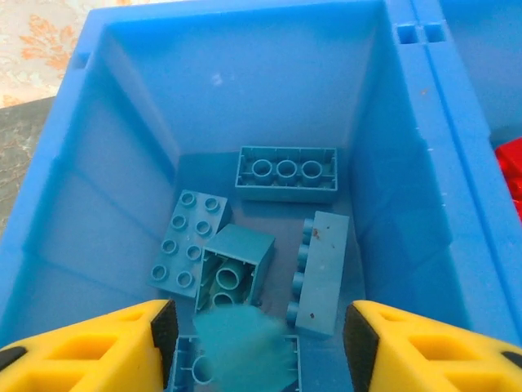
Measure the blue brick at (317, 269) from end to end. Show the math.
True size: about 6.3 cm
Endpoints: (309, 332), (326, 213)
Apparent size = sqrt((326 - 309)^2 + (332 - 213)^2) = 120 px
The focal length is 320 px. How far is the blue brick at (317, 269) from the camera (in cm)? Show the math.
Distance from the camera = focal length * true size / apparent size = 320 * 6.3 / 120 = 16.8 cm
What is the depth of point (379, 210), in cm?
15.5
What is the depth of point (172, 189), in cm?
22.4
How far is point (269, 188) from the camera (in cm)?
20.1
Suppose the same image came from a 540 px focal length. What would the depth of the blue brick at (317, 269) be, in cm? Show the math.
Distance from the camera = focal length * true size / apparent size = 540 * 6.3 / 120 = 28.4 cm
